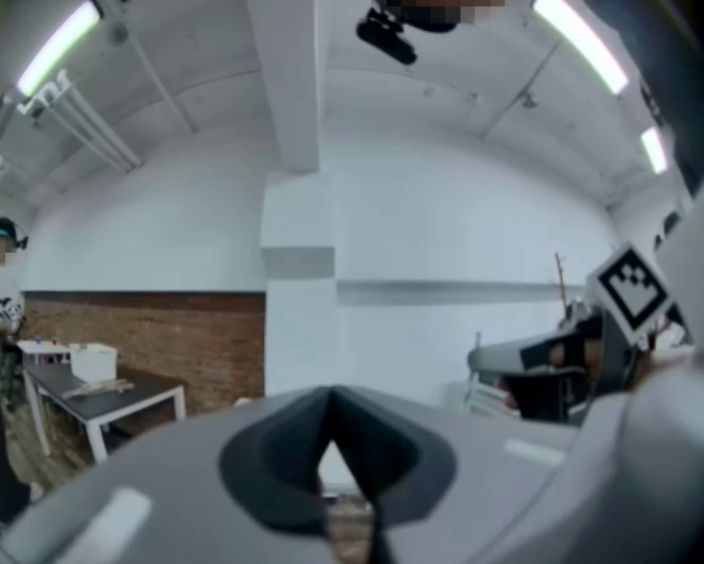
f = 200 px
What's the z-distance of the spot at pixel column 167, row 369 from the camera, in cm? 100.5
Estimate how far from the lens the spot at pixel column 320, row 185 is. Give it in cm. 108.7
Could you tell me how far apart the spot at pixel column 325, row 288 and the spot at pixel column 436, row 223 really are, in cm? 93.4
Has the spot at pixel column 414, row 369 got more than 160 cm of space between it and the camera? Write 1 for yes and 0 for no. 0
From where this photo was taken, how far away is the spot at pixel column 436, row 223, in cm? 136.6
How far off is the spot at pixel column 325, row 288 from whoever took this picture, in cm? 111.5
